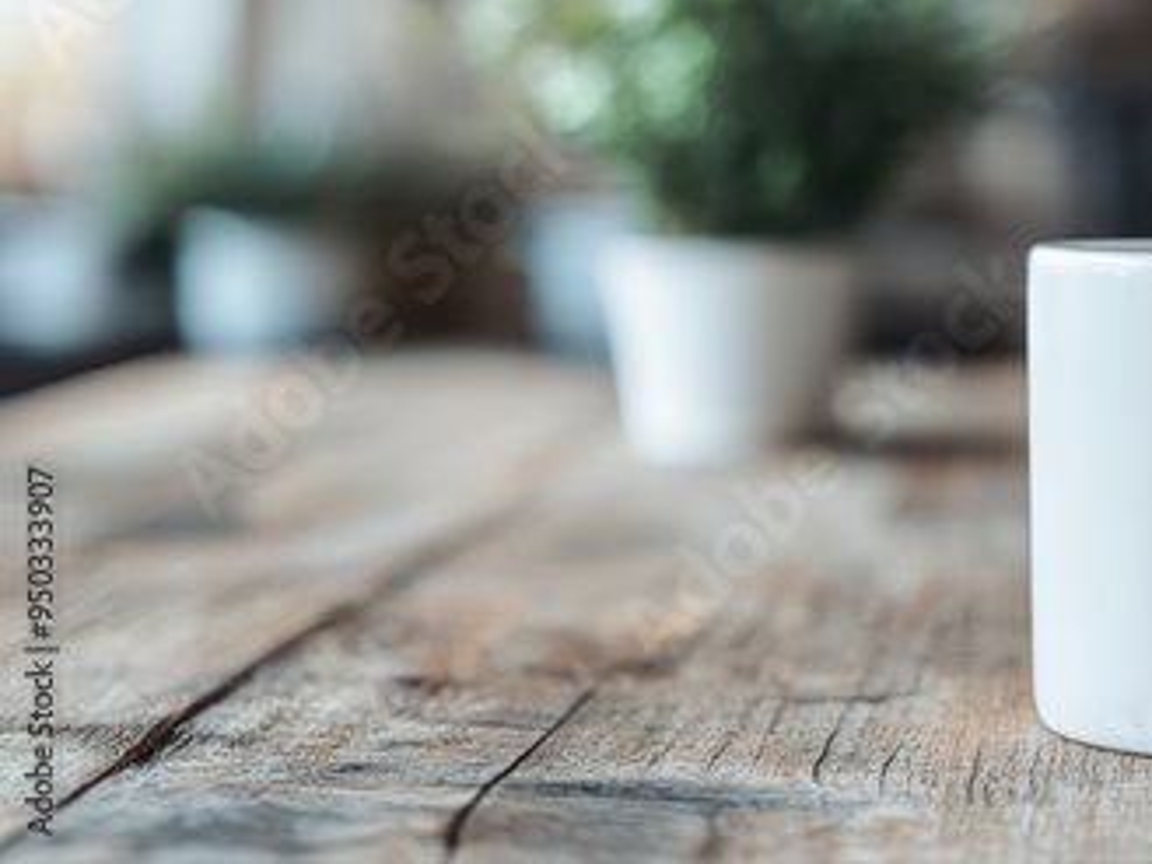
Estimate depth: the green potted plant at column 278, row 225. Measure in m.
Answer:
Approx. 1.71 metres
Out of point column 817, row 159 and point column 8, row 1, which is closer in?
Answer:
Point column 817, row 159
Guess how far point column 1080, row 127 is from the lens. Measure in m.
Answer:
Approx. 1.88 metres
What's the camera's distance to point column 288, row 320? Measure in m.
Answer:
Approx. 1.67 metres
